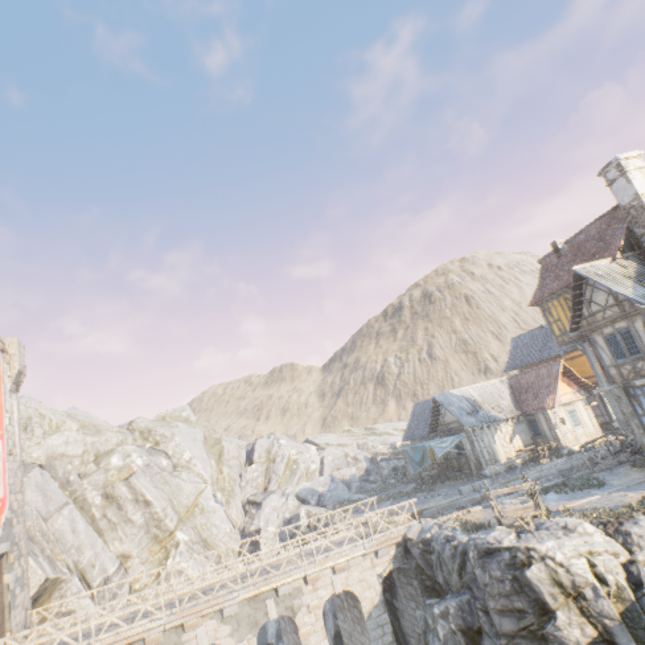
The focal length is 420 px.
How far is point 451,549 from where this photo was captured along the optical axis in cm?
1759

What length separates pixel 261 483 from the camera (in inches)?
1552

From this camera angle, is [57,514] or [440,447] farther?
[440,447]

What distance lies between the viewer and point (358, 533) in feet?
75.5

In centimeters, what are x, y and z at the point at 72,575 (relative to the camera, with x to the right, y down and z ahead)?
(-1482, 1493, 2383)

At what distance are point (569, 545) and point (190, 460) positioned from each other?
3111 cm

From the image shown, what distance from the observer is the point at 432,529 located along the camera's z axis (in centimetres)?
1955

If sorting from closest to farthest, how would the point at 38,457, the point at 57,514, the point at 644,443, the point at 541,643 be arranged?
the point at 541,643 < the point at 644,443 < the point at 57,514 < the point at 38,457

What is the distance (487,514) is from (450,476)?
45.0 ft

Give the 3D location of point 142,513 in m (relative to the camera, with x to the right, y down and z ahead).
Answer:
(-13.76, 14.48, 31.03)

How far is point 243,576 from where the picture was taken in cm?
1991

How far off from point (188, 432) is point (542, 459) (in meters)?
30.1

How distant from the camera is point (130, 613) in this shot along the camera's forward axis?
18.4 m

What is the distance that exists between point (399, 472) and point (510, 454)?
11826 millimetres

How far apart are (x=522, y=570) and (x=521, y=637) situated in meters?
2.23

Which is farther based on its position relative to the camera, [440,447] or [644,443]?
[440,447]

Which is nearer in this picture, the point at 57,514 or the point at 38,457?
the point at 57,514

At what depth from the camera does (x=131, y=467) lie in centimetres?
3340

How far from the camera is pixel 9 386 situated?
70.2 feet

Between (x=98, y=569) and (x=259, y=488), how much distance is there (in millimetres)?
15548

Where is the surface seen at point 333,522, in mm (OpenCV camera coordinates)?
(592, 13370, 28491)

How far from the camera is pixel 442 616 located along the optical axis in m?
17.2

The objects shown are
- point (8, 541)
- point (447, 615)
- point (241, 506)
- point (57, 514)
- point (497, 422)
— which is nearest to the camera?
point (447, 615)
